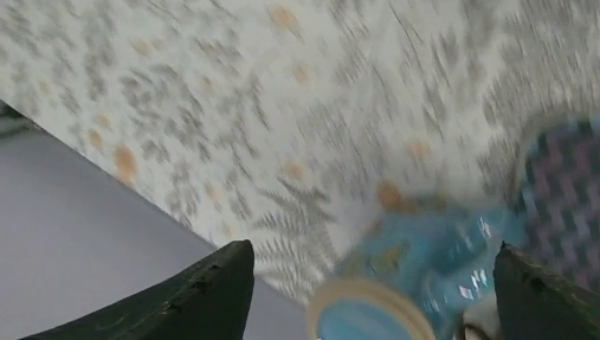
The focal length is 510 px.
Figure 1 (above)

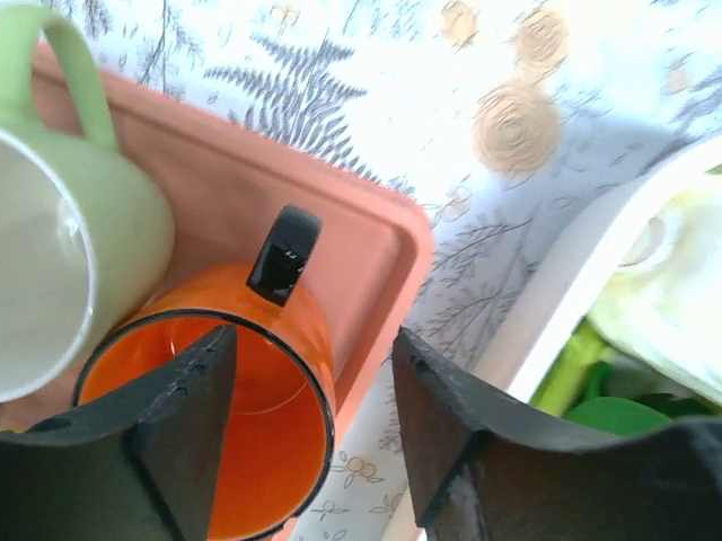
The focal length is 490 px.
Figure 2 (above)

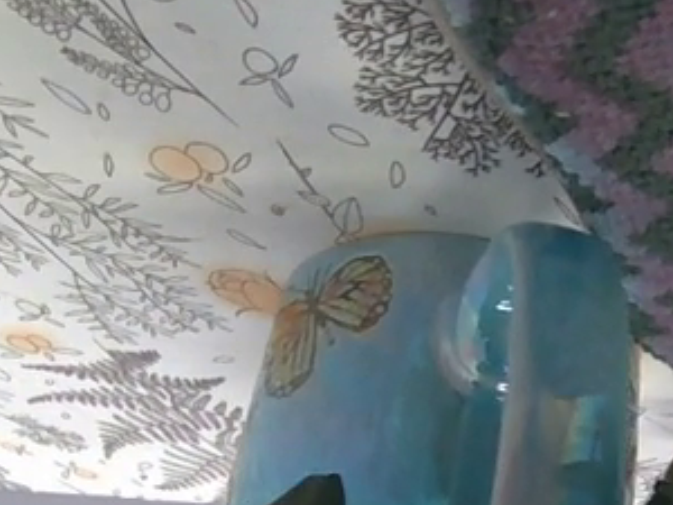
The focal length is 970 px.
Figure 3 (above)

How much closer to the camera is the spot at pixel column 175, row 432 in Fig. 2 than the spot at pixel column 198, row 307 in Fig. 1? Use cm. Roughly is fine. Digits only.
2
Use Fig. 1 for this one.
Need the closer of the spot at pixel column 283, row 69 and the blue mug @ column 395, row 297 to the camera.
blue mug @ column 395, row 297
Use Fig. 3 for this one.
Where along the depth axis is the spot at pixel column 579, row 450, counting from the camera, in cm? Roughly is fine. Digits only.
13
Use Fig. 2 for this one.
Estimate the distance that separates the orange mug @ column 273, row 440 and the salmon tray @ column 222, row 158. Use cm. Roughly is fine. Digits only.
13
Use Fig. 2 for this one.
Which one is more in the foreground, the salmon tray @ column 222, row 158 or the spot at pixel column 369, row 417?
salmon tray @ column 222, row 158
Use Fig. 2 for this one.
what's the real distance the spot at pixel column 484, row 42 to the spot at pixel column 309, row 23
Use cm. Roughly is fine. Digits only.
8
